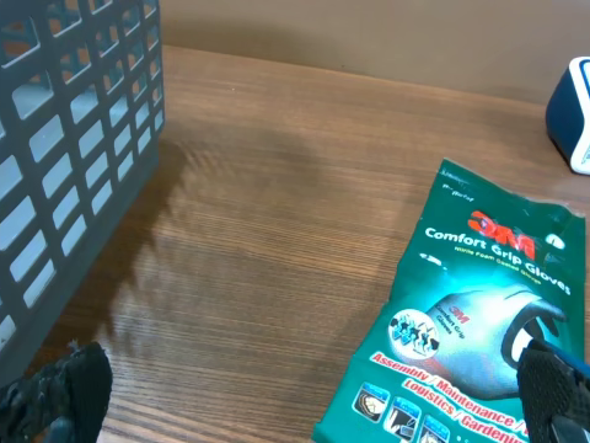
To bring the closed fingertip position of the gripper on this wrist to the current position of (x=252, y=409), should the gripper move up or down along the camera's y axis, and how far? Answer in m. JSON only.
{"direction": "down", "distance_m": 0.073}

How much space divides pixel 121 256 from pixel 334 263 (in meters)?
0.16

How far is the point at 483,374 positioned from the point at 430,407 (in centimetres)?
4.1

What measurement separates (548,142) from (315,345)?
0.41 m

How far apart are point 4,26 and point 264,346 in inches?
8.10

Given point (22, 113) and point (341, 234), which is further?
point (341, 234)

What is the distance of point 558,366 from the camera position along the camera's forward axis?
0.08 metres

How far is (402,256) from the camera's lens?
11.83 inches

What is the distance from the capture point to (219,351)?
0.25 meters

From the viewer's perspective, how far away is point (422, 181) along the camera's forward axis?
0.40m

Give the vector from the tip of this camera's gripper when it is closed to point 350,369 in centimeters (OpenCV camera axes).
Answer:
(2.7, 4.9, 12.7)

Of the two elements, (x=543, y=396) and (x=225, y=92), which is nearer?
(x=543, y=396)

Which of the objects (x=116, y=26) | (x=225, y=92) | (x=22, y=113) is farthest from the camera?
(x=225, y=92)

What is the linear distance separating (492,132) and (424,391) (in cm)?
37.5

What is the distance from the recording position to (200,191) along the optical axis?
365 millimetres

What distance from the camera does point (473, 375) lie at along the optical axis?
8.80 inches

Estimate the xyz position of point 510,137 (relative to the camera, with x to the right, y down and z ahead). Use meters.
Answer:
(0.265, -0.103, 0.473)

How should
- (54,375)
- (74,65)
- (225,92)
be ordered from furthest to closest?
(225,92) > (74,65) > (54,375)

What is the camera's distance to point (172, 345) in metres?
0.26

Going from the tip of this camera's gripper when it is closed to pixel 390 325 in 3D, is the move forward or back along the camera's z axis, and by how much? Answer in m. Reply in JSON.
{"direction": "forward", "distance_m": 0.151}

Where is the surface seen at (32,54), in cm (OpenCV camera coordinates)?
(-11.2, -7.1, 17.6)

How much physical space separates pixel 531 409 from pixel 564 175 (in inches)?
16.75

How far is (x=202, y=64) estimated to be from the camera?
0.57m

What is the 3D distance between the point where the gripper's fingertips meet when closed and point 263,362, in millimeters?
164

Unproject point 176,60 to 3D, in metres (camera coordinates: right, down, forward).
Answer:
(-0.166, -0.226, 0.571)

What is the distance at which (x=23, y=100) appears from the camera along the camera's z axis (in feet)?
0.63

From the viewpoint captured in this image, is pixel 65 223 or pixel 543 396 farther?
pixel 65 223
